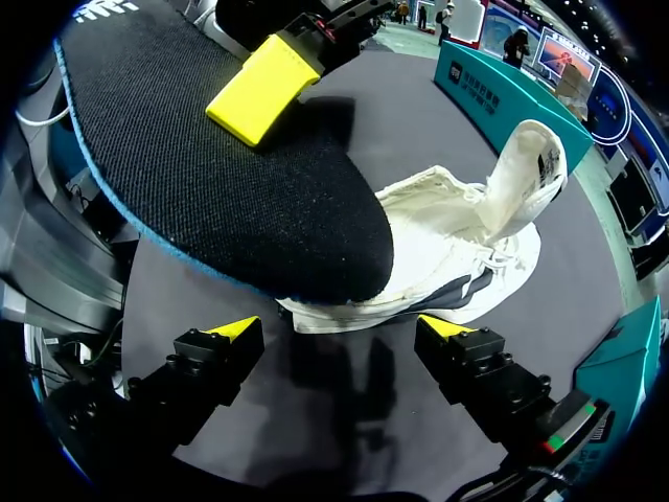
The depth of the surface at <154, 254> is 22 centimeters.
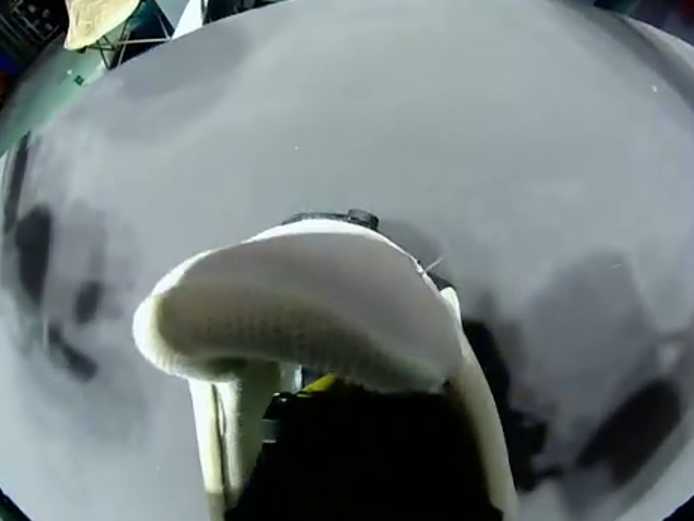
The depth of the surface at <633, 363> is 12 centimeters.
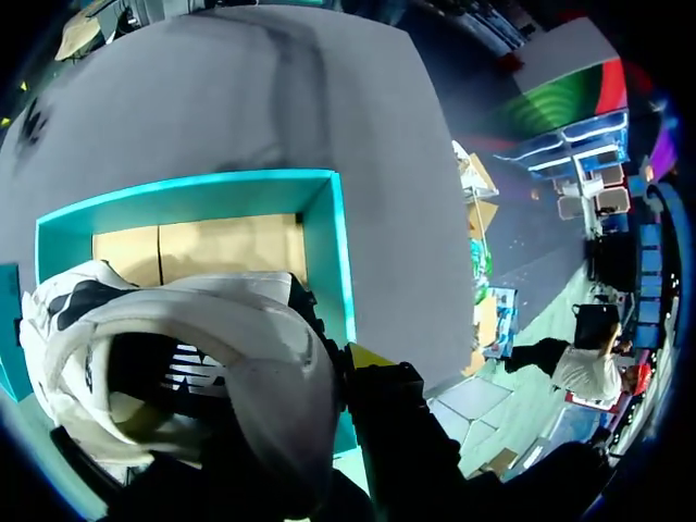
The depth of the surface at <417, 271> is 39 centimeters.
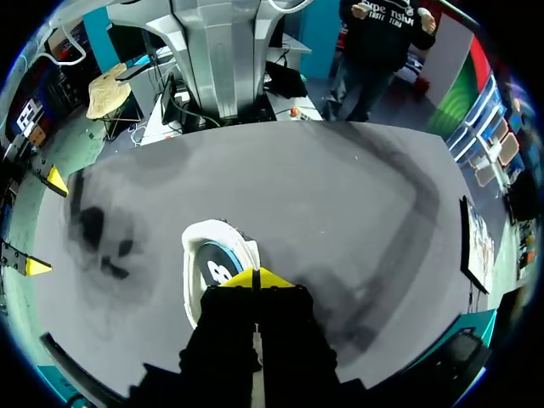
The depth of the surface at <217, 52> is 40 centimeters.
